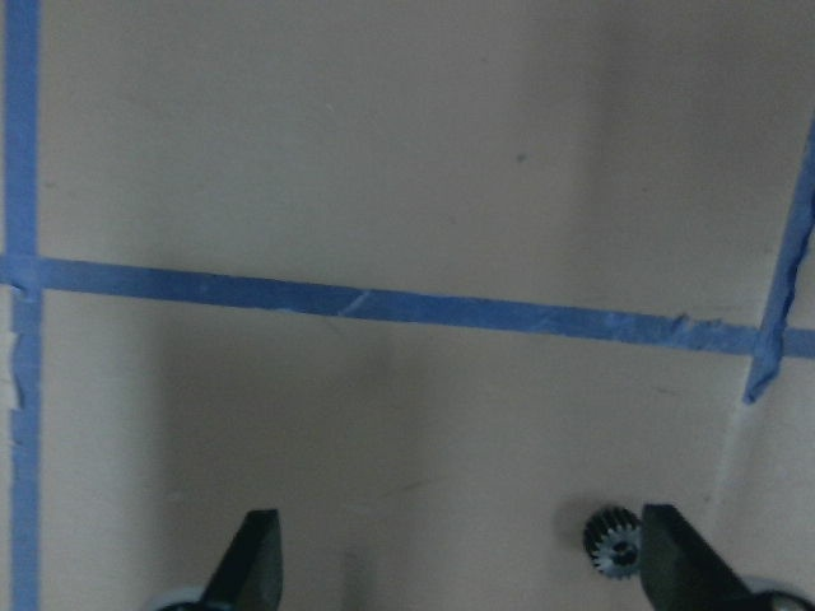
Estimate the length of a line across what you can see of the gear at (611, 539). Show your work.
True size ≈ 2.5 cm
Endpoints: (611, 507), (611, 578)
Size in the image = 578 − 507 = 71 px
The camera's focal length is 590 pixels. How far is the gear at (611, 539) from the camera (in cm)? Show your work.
Distance = focal length × true size ÷ size in the image = 590 × 2.5 ÷ 71 = 20.8 cm
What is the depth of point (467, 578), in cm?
20.7
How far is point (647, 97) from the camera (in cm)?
17.5
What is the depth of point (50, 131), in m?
0.171
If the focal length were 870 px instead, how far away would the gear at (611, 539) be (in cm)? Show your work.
Distance = focal length × true size ÷ size in the image = 870 × 2.5 ÷ 71 = 30.6 cm
